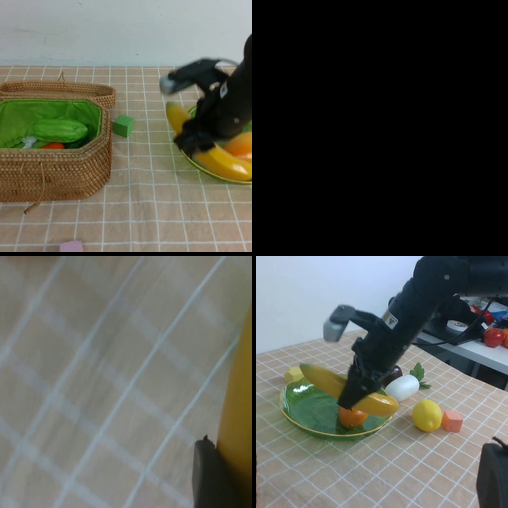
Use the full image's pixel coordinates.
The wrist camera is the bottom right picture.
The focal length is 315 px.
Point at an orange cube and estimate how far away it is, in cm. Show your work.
Pixel: (452, 420)
Edges: (451, 431), (454, 410)
Size in the image = √((454 - 451)² + (431 - 410)²) = 21 px
Real size ≈ 5.0 cm
Depth = focal length × real size / size in the image = 315 × 5.0 / 21 = 75.0 cm
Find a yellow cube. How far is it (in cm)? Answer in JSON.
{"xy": [294, 374], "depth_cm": 75.6}
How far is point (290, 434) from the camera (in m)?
0.619
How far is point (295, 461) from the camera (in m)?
0.558
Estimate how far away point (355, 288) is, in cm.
110.2
